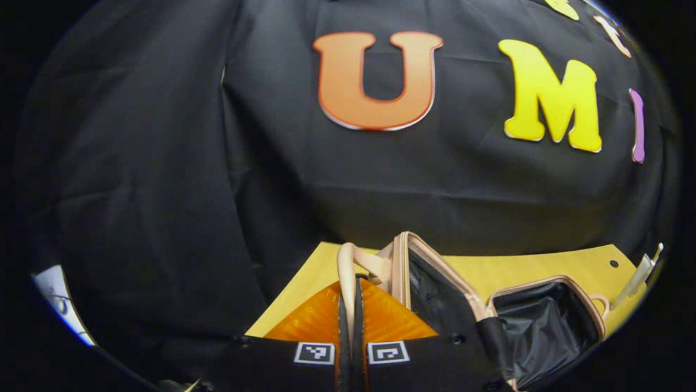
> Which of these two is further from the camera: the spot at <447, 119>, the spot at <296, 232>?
the spot at <296, 232>
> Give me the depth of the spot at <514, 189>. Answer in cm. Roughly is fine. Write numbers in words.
forty centimetres
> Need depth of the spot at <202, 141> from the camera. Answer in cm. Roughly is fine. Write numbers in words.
forty-two centimetres
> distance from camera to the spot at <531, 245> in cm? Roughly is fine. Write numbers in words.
forty-two centimetres
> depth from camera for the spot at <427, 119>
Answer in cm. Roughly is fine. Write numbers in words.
forty-one centimetres
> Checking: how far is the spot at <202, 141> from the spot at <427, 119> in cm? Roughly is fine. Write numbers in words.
fifty centimetres
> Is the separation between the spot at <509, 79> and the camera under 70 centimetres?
yes
